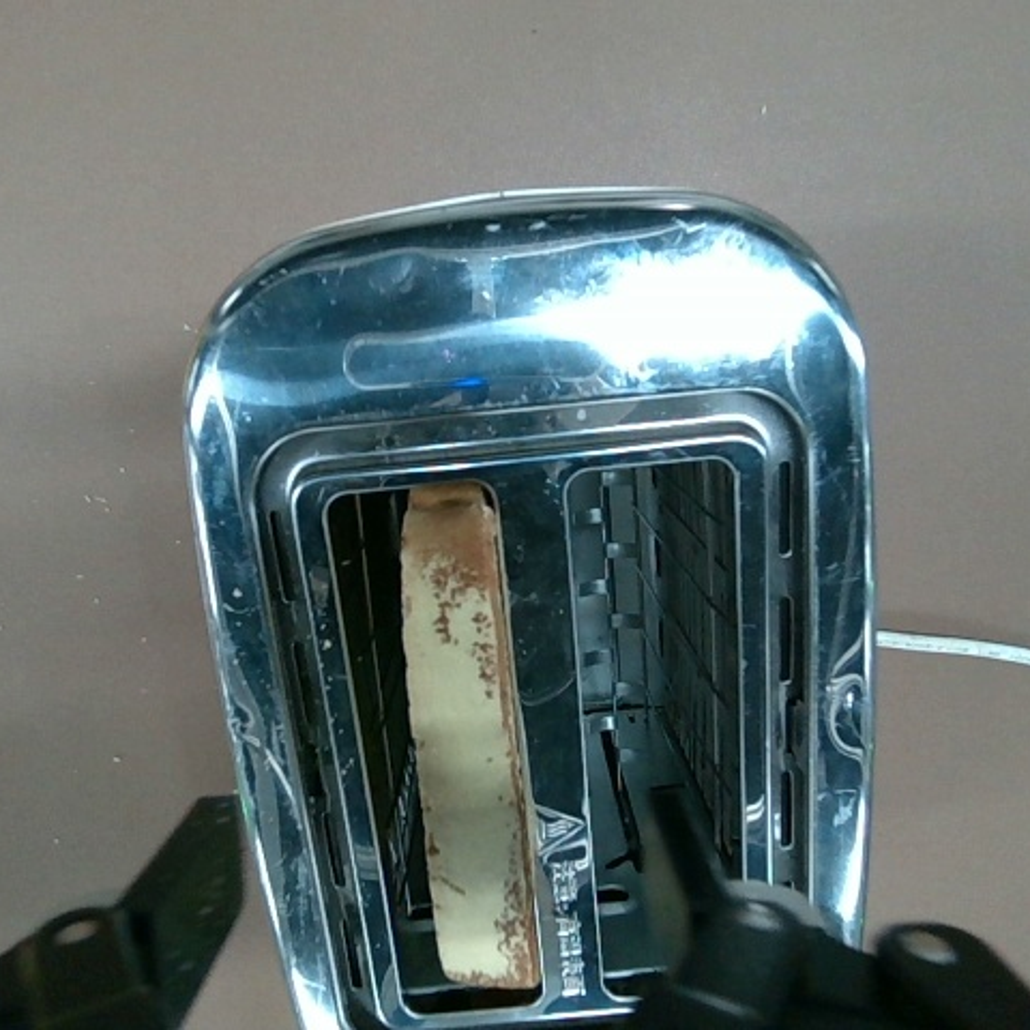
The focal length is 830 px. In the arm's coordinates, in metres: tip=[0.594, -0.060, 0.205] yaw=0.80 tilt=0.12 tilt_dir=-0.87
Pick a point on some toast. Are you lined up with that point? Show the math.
Toast: at (460, 730)
Where the gripper would land: (444, 793)
Offset right in the image ≈ 0.004 m
Offset up in the image ≈ 0.015 m
Image right, in the arm's axes = (cos(yaw), sin(yaw)) = (cos(0.80), sin(0.80)) = (0.697, 0.717)
Image up, in the arm's axes = (-sin(yaw), cos(yaw)) = (-0.717, 0.697)
Move = offset right × image right + offset up × image up = 0.004 × (0.697, 0.717) + 0.015 × (-0.717, 0.697) = (-0.008, 0.013) m
Goal = tip + move = (0.594, -0.060) + (-0.008, 0.013) = (0.586, -0.047) m
Distance to move = √((-0.008)² + 0.013²) = 0.015 m
Lined up (within 0.02 m)? 0.015 < 0.02, so yes
